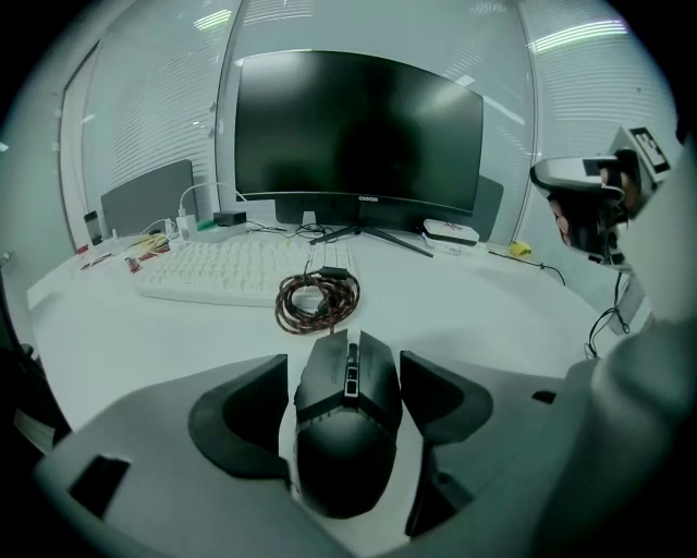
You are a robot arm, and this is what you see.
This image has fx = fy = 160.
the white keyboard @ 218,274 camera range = 7in
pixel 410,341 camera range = 6in
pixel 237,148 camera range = 10in
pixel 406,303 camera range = 8in
